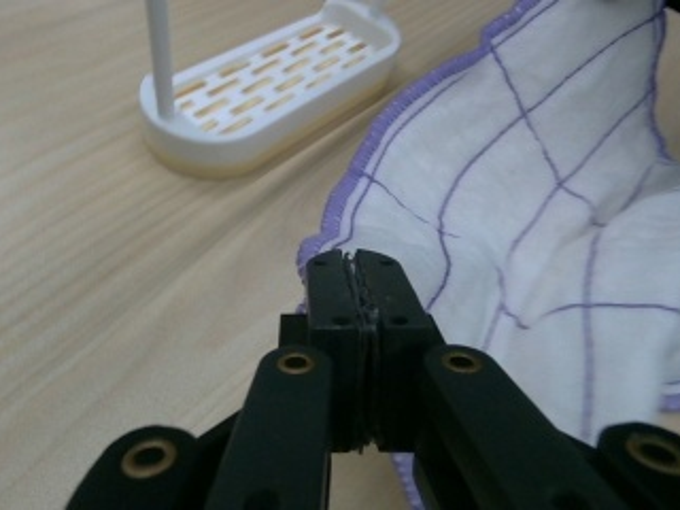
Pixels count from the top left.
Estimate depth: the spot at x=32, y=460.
14.0cm

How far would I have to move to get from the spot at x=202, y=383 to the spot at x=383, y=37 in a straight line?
22.7cm

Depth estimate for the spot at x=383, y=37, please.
28.2cm

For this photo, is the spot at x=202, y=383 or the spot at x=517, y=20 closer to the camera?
The spot at x=202, y=383

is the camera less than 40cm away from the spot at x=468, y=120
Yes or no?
Yes

